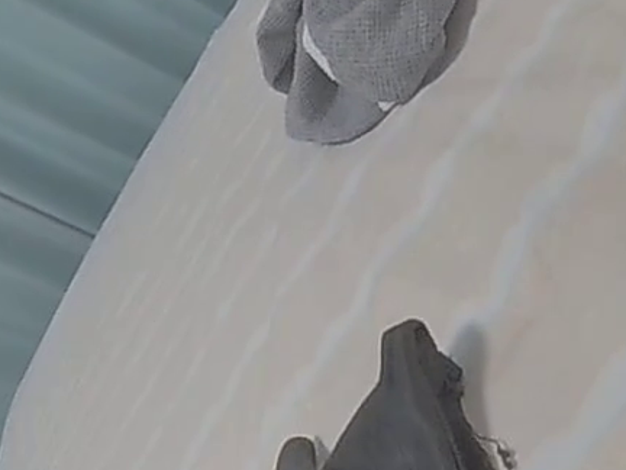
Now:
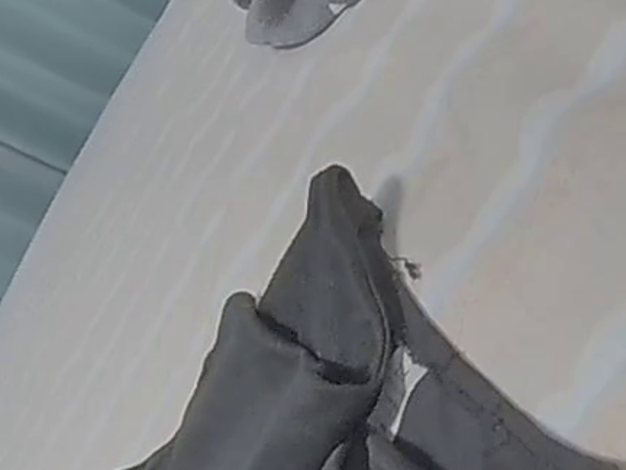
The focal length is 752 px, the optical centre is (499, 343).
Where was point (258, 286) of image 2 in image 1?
[322, 439]
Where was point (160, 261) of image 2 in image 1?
[198, 369]
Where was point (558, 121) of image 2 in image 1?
out of view
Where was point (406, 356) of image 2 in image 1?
out of view
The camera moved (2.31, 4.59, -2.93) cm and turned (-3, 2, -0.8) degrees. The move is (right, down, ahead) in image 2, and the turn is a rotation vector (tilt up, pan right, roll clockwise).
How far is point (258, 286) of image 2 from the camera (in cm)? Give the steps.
In image 1: (322, 439)
Lens distortion: too large to triangulate
Depth ≈ 33.9 cm
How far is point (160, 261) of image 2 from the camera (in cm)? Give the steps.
In image 1: (198, 369)
Lens distortion: too large to triangulate
Depth ≈ 49.4 cm
